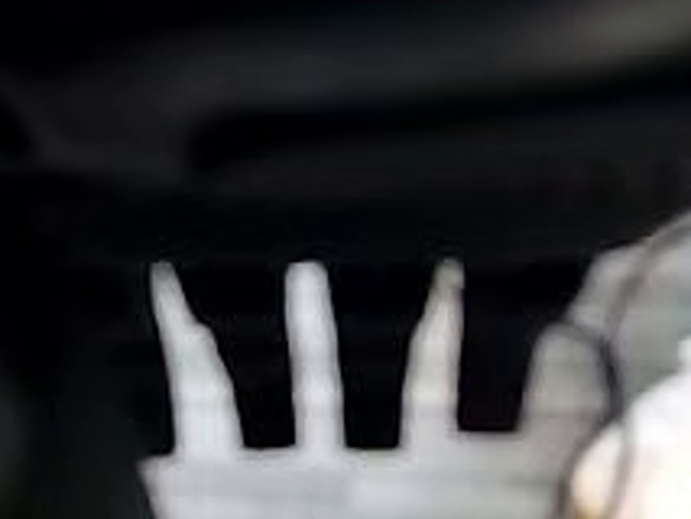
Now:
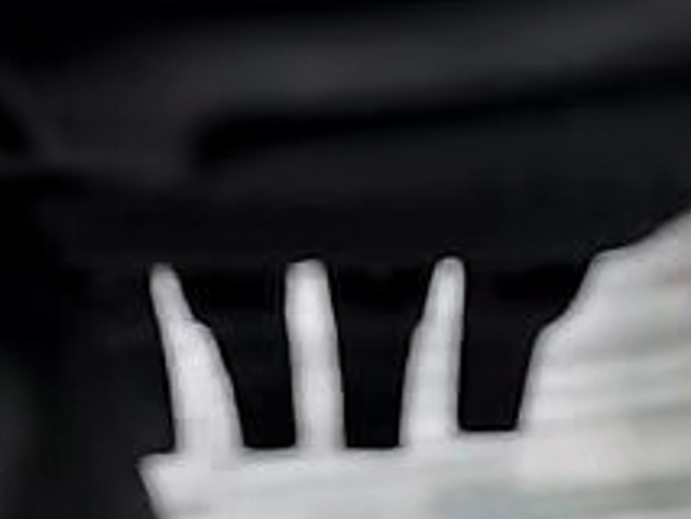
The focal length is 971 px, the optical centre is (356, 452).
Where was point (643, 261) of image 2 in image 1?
[500, 452]
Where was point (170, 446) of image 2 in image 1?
on the gripper
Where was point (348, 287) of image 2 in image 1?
on the gripper
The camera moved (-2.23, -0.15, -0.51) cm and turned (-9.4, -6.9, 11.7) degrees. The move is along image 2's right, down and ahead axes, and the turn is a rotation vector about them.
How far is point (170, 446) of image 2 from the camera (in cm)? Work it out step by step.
In image 1: it moves with the camera, so can't triangulate
Estimated depth ≈ 11.2 cm
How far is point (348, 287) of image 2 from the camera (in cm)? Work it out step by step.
In image 1: it moves with the camera, so can't triangulate
Estimated depth ≈ 9.9 cm
